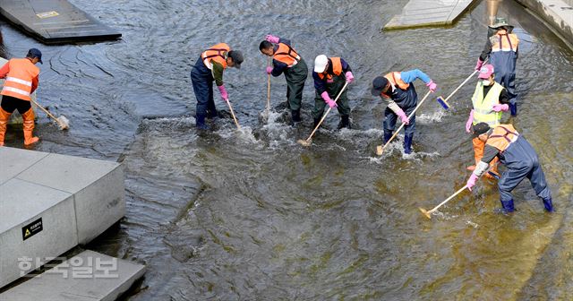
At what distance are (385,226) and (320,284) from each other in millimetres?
1427

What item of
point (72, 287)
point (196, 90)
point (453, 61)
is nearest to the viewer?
point (72, 287)

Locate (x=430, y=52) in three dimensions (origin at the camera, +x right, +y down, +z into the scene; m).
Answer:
(2.90, -1.98, 13.36)

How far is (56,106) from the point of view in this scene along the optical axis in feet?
37.8

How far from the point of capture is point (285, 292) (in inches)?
286

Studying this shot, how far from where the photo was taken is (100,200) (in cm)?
767

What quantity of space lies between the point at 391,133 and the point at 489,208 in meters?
2.06

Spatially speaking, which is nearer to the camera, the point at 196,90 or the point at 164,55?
the point at 196,90

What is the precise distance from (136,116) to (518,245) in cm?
660

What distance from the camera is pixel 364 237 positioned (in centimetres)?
815

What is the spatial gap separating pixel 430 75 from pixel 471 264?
18.1 feet

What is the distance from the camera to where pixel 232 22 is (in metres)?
15.2

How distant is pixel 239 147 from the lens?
10.4 m

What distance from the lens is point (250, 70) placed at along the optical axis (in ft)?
42.8

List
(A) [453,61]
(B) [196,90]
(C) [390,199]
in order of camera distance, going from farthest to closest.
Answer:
(A) [453,61]
(B) [196,90]
(C) [390,199]

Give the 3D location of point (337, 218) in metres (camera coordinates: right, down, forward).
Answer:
(0.67, 0.87, 8.55)

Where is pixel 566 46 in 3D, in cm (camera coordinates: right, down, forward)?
(573, -214, 1356)

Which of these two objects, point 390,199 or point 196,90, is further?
point 196,90

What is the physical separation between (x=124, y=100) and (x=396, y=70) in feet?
16.9

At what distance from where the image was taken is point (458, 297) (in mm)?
7066

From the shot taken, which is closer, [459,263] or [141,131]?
[459,263]

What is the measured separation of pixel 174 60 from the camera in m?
13.3

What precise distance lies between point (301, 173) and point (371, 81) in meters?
3.42
